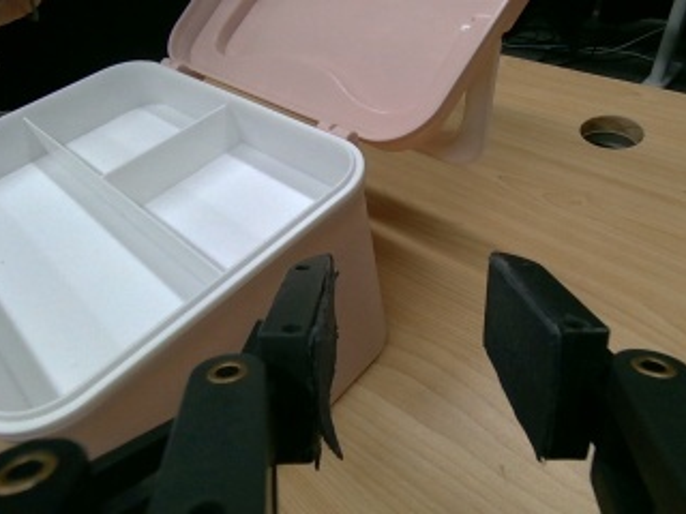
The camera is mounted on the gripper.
[request] Which one is less deep in the scene, point x=618, y=148 or point x=239, y=384?
[reply] point x=239, y=384
[request] What is the true 3D distance from point x=556, y=465 to point x=599, y=157? (in inches) Number only.
[reply] 9.6
[request] What's the distance from my viewpoint to point x=534, y=348? (in inches) Number only.
[reply] 3.0
[request] Measure point x=618, y=148 to point x=534, y=348, straight line. (in inches) Number only.
[reply] 13.7
[request] the depth at point x=599, y=157? (in inches) Number only.
[reply] 13.8
[request] Estimate depth: point x=556, y=465. (in inches) Number only.
[reply] 8.5
